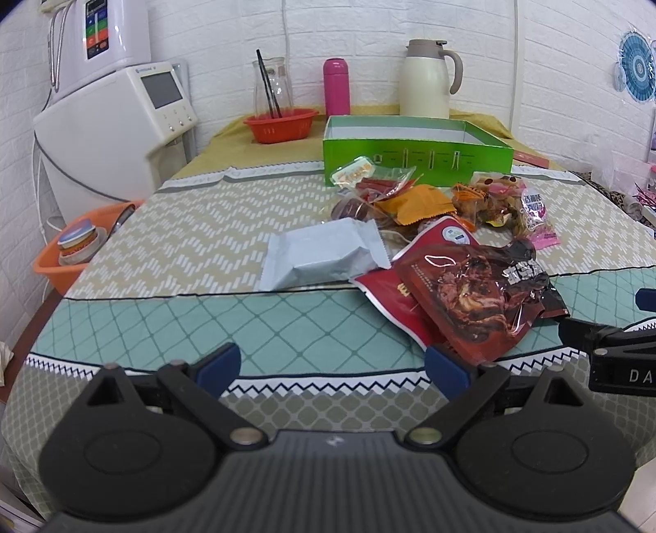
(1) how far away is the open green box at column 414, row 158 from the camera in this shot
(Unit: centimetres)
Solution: 38.2 centimetres
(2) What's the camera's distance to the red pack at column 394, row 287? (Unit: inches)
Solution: 8.4 inches
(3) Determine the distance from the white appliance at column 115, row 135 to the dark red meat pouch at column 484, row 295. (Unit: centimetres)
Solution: 78.2 centimetres
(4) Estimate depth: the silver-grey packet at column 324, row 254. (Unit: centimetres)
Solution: 23.9 centimetres
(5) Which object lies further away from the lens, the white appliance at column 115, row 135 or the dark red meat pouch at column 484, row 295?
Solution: the white appliance
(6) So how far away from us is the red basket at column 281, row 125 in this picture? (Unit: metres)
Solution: 0.612 metres
